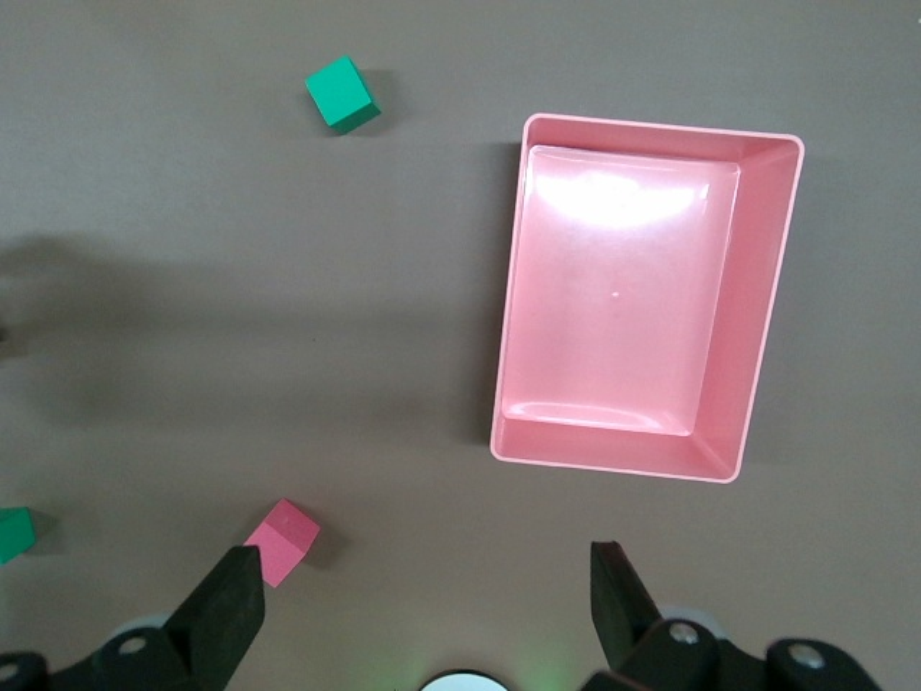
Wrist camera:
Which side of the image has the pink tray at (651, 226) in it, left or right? right
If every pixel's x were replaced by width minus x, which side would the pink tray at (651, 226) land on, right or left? left
